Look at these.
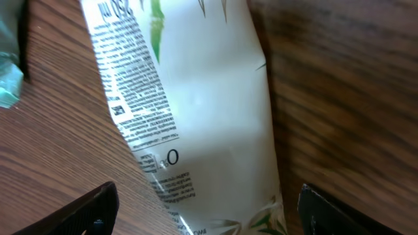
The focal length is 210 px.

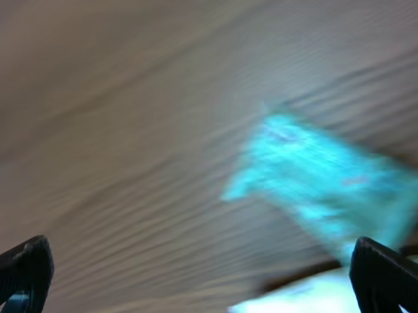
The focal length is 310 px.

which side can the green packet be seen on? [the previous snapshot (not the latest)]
left
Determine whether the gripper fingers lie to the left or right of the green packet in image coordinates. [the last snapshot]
left
